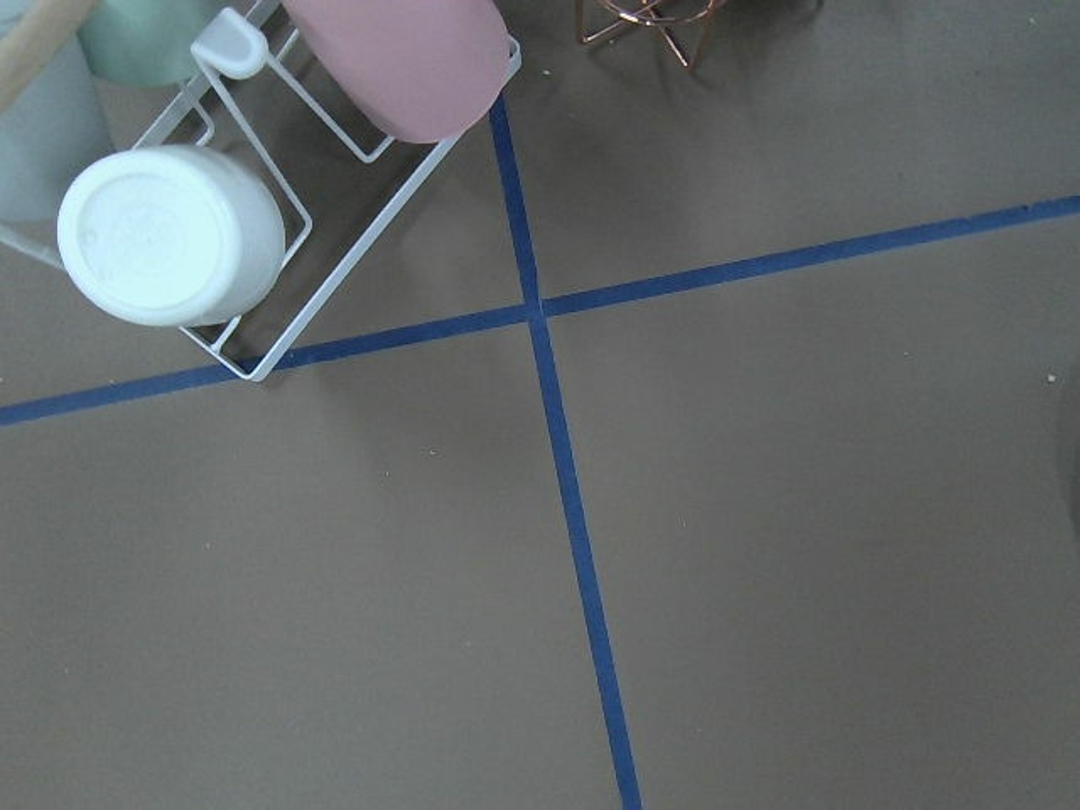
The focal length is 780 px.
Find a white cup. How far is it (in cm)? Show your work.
Location: (171, 232)
Edges: (171, 145), (171, 324)
Span in pixels = 324 - 145 = 179 px
True span: about 6.3 cm
Depth = focal length * true span / span in pixels = 780 * 6.3 / 179 = 27.5 cm
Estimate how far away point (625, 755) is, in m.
0.41
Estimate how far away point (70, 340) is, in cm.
45.0
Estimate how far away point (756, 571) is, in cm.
41.8
